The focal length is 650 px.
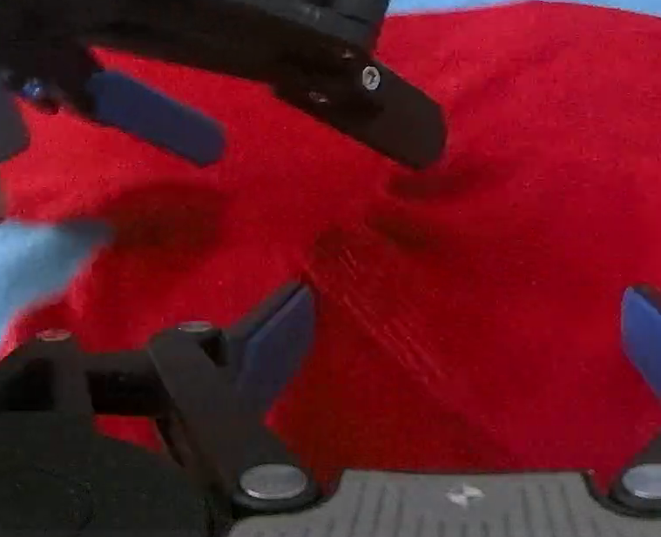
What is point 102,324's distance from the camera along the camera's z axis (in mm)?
189

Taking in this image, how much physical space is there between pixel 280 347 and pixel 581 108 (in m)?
0.157

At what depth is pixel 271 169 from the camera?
240 mm

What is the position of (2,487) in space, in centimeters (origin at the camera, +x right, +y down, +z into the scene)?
(-3.6, 2.5, 6.1)

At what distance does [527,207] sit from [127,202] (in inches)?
6.00

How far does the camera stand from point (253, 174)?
0.241 m

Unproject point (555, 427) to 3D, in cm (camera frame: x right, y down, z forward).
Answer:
(4.8, 3.7, 13.4)

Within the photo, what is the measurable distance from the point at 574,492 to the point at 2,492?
0.194 feet

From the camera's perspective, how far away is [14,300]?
0.797 feet

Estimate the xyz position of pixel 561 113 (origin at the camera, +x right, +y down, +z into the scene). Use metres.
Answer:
(0.082, -0.055, 0.217)

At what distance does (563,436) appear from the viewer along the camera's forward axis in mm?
133

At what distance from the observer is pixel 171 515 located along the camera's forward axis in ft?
0.195

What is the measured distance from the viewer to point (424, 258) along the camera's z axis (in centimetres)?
17.7

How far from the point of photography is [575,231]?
0.550ft

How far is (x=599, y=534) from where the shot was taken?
0.052m
